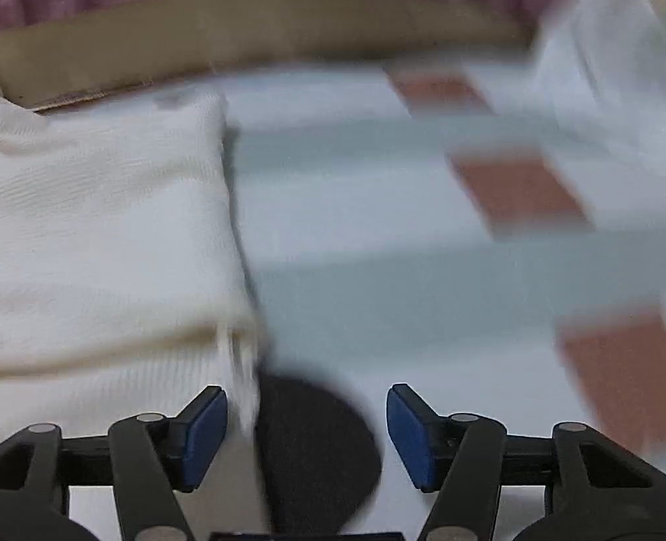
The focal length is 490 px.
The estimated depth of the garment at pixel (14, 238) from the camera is 21.0 centimeters.
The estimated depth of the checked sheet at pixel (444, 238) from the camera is 24.2 centimeters.
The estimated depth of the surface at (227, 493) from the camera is 14.5 centimeters.
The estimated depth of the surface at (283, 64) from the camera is 40.6 centimeters.
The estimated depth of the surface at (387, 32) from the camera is 40.0 centimeters.
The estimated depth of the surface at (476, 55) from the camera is 42.7 centimeters.
